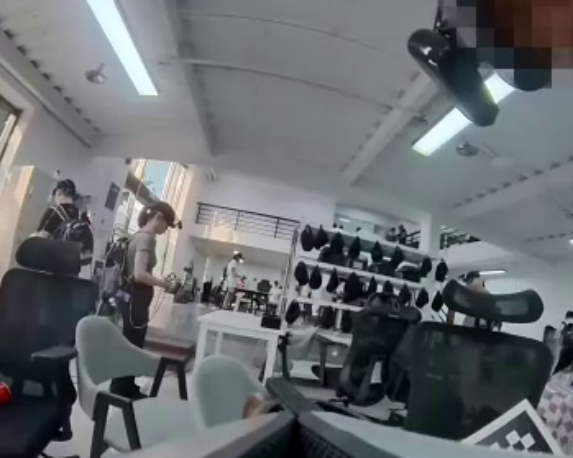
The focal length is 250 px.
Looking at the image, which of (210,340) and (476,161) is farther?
(476,161)

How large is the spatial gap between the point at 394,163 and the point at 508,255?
318.2 cm

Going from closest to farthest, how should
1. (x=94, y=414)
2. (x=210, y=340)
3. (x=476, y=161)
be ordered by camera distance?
(x=94, y=414) → (x=210, y=340) → (x=476, y=161)

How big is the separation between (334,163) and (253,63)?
1.776 m

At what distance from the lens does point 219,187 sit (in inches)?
206.88

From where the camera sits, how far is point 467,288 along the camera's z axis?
0.755 m

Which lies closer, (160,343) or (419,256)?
(160,343)

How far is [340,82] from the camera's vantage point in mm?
2162

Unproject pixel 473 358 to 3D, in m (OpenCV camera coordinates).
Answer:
(0.667, 0.424, 0.657)

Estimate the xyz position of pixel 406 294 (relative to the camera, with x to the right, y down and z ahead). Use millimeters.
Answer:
(1469, 755, 2751)

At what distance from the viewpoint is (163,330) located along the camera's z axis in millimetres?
2635

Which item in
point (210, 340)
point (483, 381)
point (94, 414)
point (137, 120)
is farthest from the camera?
point (137, 120)

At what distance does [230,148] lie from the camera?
352.8cm

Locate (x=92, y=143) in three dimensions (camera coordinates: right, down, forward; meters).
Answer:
(-2.936, -1.452, 3.333)

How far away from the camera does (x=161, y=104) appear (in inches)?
108.73

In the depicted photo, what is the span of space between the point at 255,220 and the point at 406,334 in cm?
388.1

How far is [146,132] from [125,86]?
96.5 centimetres

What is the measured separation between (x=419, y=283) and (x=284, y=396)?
129.82 inches

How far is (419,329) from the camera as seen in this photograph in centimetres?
79.9

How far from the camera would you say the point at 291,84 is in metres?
2.297

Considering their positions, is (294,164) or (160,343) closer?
(160,343)

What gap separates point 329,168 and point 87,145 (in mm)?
3677

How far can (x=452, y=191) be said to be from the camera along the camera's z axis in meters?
3.301
